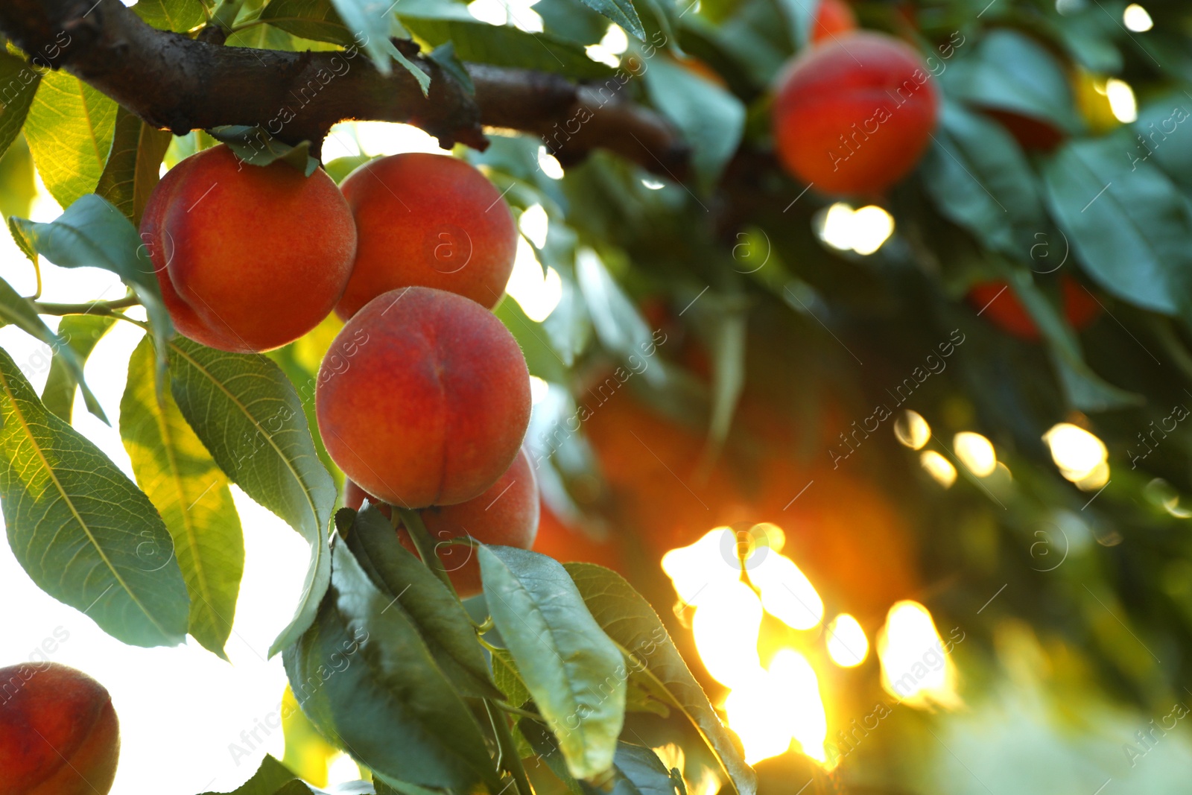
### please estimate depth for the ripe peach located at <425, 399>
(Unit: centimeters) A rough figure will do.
42 centimeters.

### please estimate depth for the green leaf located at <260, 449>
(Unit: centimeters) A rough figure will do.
43 centimeters.

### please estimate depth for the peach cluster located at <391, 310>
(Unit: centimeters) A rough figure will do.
43 centimeters.

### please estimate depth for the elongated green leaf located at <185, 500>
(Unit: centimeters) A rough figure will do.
48 centimeters.

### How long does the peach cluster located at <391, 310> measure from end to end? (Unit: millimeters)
156 millimeters.

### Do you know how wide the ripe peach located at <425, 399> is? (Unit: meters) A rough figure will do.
0.07 meters.

